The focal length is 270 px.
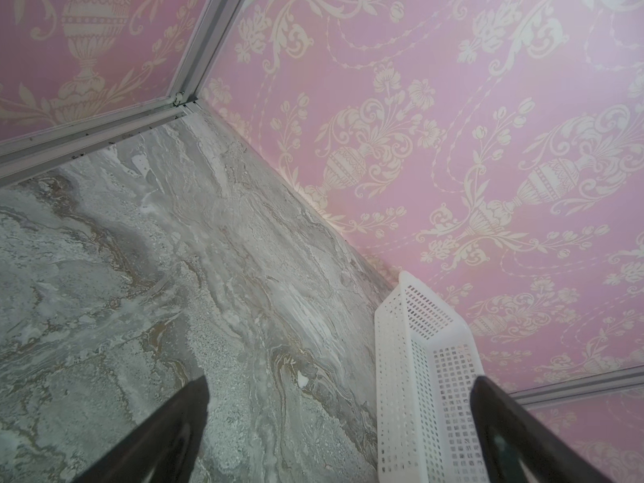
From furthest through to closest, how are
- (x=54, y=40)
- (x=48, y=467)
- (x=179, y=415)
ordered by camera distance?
(x=54, y=40)
(x=48, y=467)
(x=179, y=415)

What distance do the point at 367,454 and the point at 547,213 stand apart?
1.737 feet

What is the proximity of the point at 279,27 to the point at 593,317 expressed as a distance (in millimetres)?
908

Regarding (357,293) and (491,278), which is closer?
(357,293)

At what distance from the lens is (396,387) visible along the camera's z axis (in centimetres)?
41.3

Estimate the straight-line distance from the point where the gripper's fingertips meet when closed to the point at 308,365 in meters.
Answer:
0.339

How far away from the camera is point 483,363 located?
2.618 ft

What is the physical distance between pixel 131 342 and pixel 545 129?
65.8cm

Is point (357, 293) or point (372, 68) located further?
point (357, 293)

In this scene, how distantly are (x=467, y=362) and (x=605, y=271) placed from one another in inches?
13.71

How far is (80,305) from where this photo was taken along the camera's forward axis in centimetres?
27.5

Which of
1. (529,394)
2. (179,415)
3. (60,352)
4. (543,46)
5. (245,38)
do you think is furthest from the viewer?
(529,394)

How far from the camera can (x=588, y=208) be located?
1.598 feet

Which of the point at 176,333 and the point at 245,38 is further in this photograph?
the point at 245,38

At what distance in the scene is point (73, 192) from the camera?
1.041 ft

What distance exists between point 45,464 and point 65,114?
38.2 centimetres

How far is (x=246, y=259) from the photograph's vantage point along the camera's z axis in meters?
0.429

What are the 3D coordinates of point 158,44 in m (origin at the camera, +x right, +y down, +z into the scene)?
(-0.249, -0.284, 0.431)

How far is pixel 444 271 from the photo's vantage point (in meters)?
0.654

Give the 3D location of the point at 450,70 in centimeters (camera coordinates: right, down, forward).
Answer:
(21.6, -26.7, 43.5)

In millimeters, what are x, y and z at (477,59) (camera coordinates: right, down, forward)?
(253, -275, 417)

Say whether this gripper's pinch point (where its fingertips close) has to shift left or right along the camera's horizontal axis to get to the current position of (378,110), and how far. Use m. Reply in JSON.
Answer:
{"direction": "right", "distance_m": 0.102}

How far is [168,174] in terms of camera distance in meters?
0.410

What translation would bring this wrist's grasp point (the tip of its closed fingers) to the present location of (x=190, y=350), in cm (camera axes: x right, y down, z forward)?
(-15.2, 6.5, 22.4)

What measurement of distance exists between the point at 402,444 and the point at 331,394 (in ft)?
0.370

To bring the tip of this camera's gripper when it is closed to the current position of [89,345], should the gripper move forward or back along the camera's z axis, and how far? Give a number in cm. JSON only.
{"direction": "forward", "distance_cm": 17.1}

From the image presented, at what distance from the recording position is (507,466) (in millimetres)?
70
